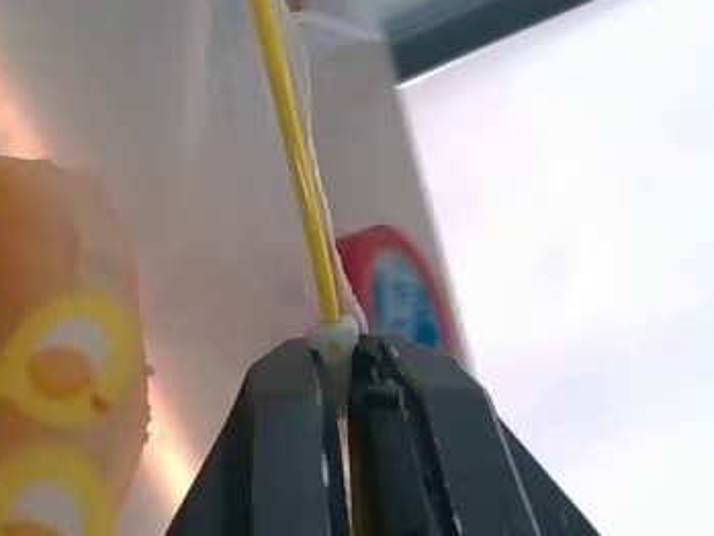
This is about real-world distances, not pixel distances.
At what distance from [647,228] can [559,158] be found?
0.348ft

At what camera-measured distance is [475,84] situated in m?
0.852

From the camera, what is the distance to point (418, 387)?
78 mm

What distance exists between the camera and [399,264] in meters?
0.422

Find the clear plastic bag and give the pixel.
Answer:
(25,88)

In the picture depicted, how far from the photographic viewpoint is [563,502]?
0.069 metres

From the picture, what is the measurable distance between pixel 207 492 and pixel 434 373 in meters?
0.026

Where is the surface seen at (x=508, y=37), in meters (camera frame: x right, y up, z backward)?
(0.151, 0.235, -0.845)

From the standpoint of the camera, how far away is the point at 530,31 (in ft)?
2.747

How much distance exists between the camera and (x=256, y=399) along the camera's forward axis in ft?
0.250

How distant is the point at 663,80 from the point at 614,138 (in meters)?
0.067

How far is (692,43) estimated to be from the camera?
2.584 ft

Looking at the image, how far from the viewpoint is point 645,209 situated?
77.2 centimetres

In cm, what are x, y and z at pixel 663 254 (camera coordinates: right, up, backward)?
(27.2, 1.2, -75.8)
